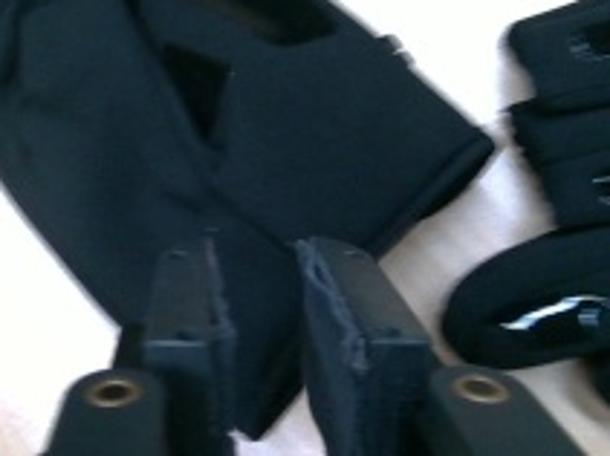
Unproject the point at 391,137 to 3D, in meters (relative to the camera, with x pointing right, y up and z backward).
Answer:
(0.018, 0.019, -0.140)

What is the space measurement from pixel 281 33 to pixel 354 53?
0.018 metres

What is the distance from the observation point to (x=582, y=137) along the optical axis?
0.487 ft

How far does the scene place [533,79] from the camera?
0.511 ft

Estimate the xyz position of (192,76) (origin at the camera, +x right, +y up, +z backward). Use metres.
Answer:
(-0.028, 0.038, -0.154)

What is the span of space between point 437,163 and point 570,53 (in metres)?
0.045

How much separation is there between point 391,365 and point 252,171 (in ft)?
0.247

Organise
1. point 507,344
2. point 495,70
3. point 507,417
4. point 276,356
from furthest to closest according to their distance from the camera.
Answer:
point 495,70 → point 507,344 → point 276,356 → point 507,417

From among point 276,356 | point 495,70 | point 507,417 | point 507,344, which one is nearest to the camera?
point 507,417

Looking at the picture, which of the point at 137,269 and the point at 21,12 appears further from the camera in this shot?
the point at 21,12

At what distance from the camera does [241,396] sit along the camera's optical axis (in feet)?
0.398

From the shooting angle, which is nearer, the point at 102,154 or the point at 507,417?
the point at 507,417

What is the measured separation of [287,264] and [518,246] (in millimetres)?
51

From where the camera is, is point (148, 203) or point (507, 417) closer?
point (507, 417)

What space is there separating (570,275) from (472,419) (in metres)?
0.082

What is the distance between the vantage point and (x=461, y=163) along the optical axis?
5.45 inches

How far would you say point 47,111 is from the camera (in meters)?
0.160

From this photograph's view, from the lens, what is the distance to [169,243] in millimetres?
147

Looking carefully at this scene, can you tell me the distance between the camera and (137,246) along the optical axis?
0.148 metres

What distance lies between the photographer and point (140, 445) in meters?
0.060

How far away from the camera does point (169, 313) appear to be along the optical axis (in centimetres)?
8.0

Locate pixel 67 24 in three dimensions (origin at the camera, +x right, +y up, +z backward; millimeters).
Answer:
(-65, 56, -166)

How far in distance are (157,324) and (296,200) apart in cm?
6.6
